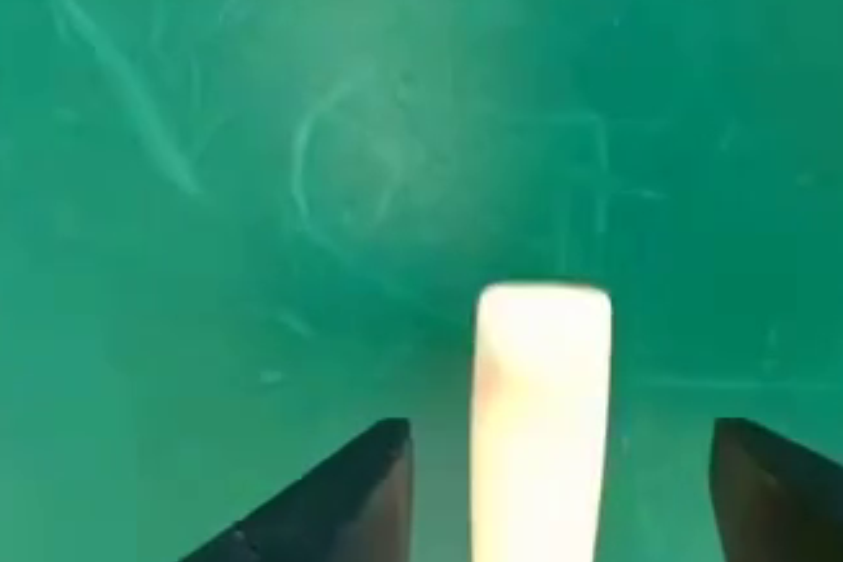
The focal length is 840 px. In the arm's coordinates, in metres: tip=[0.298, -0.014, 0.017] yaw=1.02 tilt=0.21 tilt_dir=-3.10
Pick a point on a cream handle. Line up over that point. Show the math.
Cream handle: pixel (540, 467)
Going straight down, the gripper lands at: (583, 433)
Error right in the image ≈ -0.007 m
Error up in the image ≈ -0.006 m
Image right, in the arm's axes = (cos(yaw), sin(yaw)) = (cos(1.02), sin(1.02)) = (0.523, 0.852)
Image up, in the arm's axes = (-sin(yaw), cos(yaw)) = (-0.852, 0.523)
Move = error right × image right + error up × image up = -0.007 × (0.523, 0.852) + (-0.006) × (-0.852, 0.523) = (0.001, -0.009) m
Goal = tip + move = (0.298, -0.014) + (0.001, -0.009) = (0.299, -0.023) m
Distance to move = √(0.001² + (-0.009)²) = 0.009 m
Lined up already (within 0.02 m)? 0.009 < 0.02, so yes
